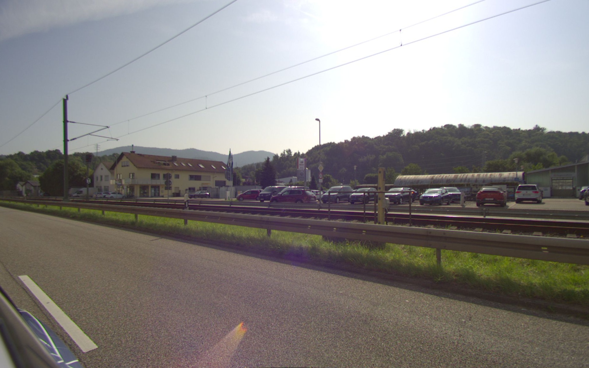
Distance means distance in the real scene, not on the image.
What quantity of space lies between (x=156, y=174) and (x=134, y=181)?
4871mm

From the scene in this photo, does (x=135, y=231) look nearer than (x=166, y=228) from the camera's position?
No

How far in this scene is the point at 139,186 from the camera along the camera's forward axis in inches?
2570

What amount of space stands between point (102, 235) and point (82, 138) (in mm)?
23028

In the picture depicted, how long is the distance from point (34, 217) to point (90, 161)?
26.7 meters

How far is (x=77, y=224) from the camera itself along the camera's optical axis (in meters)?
14.1

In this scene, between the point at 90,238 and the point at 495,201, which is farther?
the point at 495,201

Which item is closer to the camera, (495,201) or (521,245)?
(521,245)

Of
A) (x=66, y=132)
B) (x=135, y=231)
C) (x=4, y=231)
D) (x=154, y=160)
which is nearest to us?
(x=135, y=231)

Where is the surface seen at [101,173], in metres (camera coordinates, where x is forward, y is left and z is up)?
(79.91, 49.35, 2.38)

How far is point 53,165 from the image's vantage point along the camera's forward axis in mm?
79169

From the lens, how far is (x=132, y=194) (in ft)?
218

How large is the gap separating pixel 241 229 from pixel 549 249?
7.80 m

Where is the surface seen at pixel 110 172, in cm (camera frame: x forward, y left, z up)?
(7670, 4498, 253)

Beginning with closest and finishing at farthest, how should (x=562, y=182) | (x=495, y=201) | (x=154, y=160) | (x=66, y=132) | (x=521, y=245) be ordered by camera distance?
(x=521, y=245)
(x=495, y=201)
(x=66, y=132)
(x=562, y=182)
(x=154, y=160)

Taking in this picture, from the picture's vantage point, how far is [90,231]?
11.6 meters

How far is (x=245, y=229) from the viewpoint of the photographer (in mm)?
9872

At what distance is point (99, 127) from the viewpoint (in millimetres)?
29422

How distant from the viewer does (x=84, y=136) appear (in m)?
28.4

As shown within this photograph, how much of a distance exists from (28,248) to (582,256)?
1140 cm

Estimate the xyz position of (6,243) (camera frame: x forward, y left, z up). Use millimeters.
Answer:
(9009, 8336, -1736)

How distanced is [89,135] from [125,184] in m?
39.7

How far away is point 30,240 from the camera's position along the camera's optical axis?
378 inches
